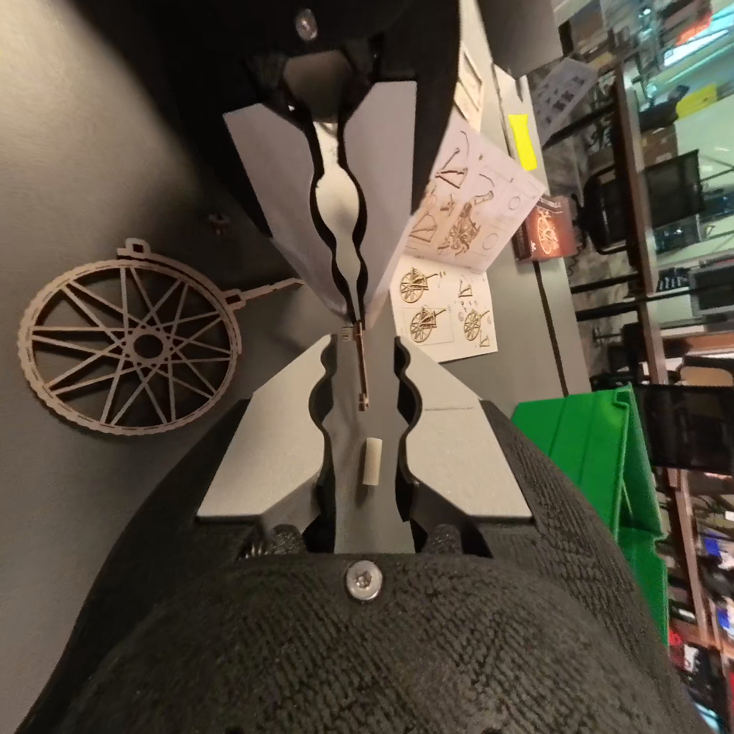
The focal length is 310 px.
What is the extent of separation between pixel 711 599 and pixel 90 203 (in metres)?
3.787

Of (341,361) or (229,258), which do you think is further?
(341,361)

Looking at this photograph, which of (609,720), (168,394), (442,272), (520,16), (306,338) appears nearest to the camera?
(609,720)

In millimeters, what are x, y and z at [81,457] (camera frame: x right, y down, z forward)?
(-97, 31, 105)

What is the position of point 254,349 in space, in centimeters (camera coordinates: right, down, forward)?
(-5.5, -0.9, 15.0)

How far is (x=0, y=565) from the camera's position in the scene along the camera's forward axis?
0.297 ft

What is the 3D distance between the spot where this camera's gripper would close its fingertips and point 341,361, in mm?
38

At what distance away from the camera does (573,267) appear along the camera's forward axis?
3.453 m

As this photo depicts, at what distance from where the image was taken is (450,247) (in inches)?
10.50

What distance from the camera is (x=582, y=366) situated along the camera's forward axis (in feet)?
1.902

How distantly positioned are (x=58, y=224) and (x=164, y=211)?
0.116 feet

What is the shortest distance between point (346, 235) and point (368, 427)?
12.5 centimetres

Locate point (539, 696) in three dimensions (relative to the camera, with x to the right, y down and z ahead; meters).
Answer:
(0.022, 0.042, 0.039)

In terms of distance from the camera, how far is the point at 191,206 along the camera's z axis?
0.448ft

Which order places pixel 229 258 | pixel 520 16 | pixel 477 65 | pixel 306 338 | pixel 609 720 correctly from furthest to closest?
pixel 520 16 > pixel 477 65 > pixel 306 338 > pixel 229 258 > pixel 609 720

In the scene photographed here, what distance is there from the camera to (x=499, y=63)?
1.518 ft

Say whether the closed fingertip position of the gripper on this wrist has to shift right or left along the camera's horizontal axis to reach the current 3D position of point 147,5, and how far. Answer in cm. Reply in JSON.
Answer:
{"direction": "left", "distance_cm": 9.4}

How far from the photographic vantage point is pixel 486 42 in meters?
0.400

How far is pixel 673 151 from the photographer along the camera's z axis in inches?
163.12

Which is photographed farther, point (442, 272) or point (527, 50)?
point (527, 50)

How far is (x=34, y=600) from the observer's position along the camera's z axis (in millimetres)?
94

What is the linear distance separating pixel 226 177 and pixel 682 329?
556.4 cm

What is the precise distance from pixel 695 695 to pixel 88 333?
5.222 meters

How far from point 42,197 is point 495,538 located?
169 mm

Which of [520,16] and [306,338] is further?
[520,16]

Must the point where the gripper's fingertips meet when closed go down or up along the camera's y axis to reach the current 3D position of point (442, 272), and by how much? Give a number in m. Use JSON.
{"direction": "up", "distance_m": 0.070}

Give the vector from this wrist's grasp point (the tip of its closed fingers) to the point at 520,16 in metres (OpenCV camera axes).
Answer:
(0.226, -0.500, 0.298)
